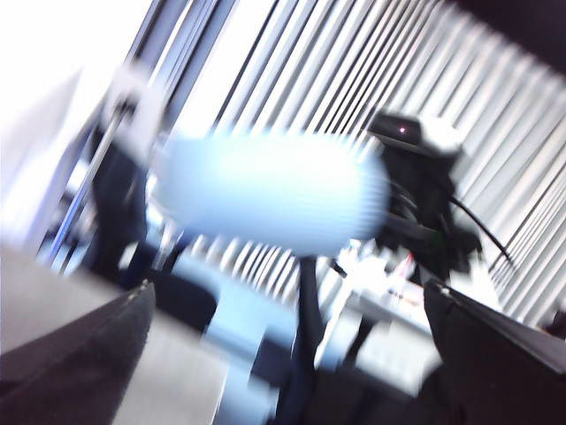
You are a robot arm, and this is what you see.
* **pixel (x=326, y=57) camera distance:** 267 centimetres
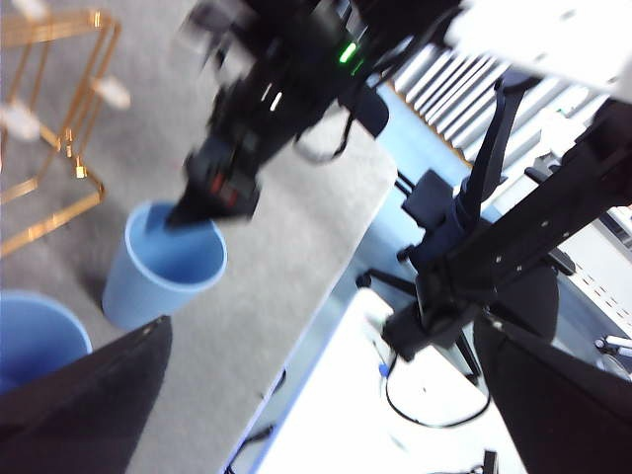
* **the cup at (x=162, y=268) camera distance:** 42 centimetres
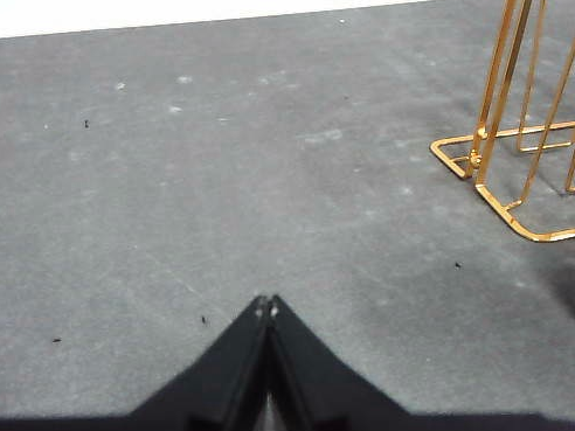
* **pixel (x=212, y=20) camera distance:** 68 centimetres
